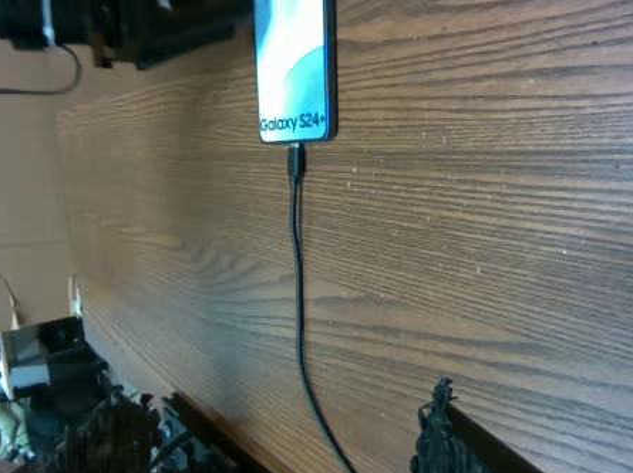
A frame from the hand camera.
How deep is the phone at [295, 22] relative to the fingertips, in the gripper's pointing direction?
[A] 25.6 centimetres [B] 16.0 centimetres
A
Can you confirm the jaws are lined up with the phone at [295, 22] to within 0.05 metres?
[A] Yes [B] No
B
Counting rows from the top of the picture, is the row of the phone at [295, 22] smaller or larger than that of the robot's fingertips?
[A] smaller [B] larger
A
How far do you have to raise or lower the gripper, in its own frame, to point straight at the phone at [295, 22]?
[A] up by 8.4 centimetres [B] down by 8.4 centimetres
A
